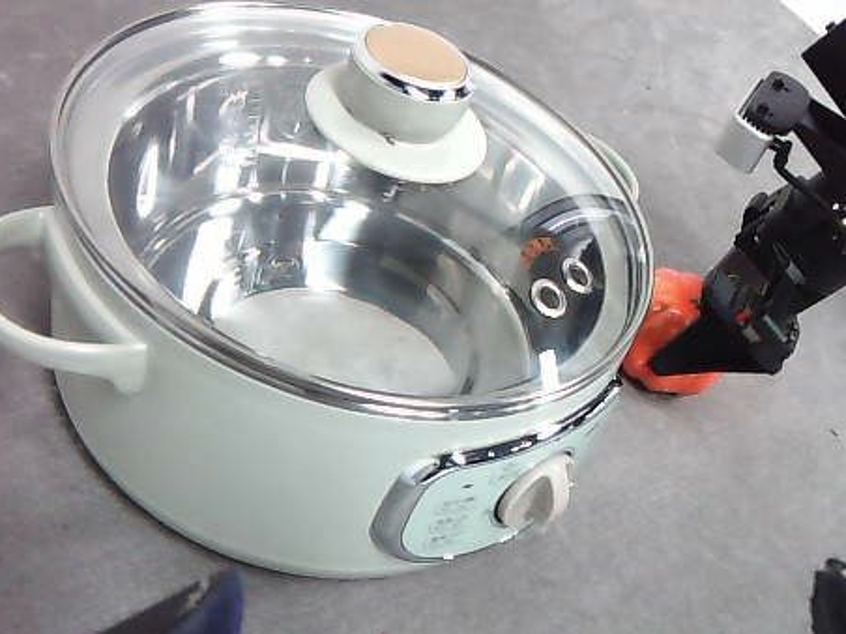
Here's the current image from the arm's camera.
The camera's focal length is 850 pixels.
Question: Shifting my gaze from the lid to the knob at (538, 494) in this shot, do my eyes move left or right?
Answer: Right

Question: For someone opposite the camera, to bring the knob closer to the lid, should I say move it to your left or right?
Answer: Right

